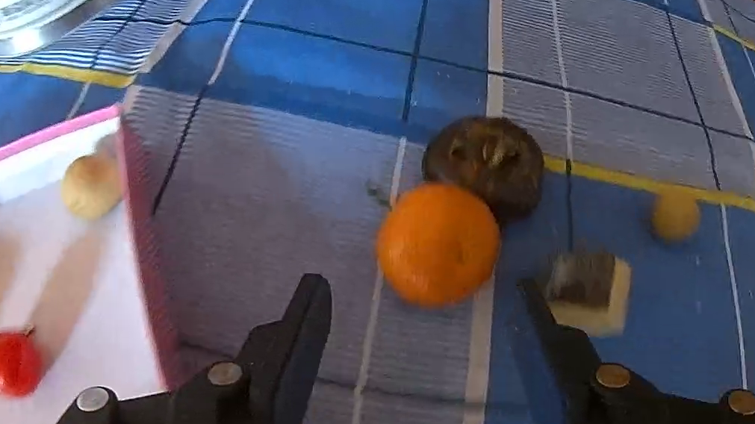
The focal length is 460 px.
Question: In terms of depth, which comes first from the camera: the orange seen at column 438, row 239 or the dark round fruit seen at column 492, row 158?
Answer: That's the orange.

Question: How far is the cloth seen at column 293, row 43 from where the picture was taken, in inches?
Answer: Roughly 8.6 inches from the viewpoint.

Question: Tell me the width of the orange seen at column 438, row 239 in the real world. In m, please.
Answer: The orange seen at column 438, row 239: about 0.041 metres.

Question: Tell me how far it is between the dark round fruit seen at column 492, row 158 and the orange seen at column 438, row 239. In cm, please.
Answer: It's about 4.6 centimetres.

